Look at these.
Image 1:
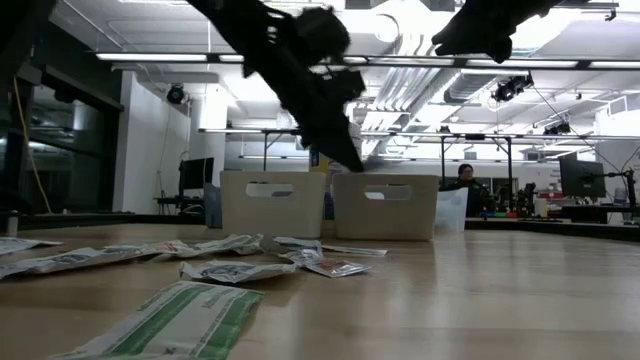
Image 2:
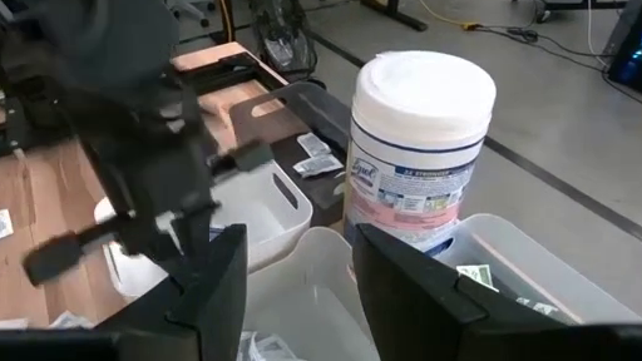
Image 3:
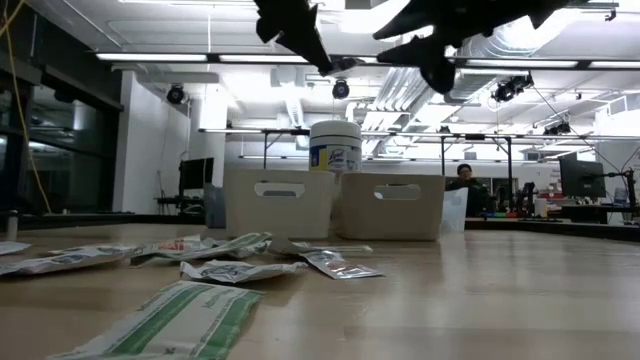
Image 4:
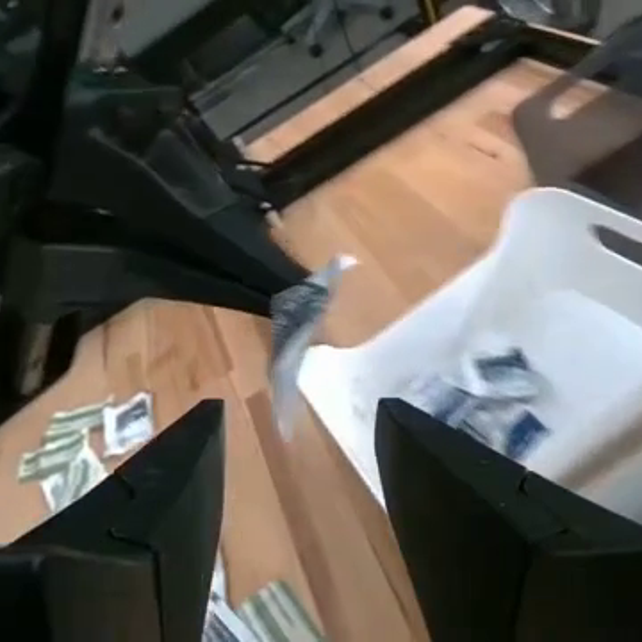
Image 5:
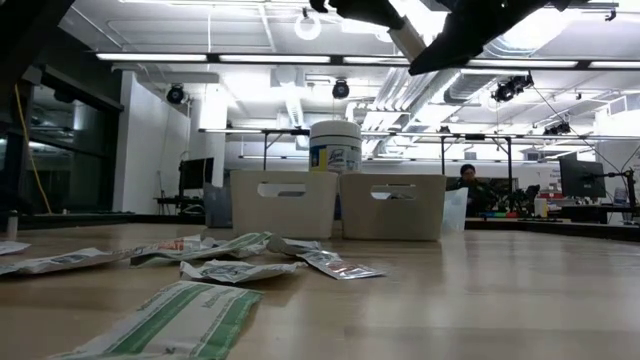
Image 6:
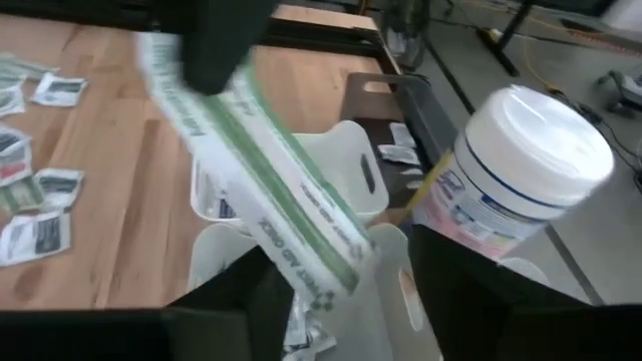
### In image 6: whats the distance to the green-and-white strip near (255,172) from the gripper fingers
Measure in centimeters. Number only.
4.5

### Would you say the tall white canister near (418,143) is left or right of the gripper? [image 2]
right

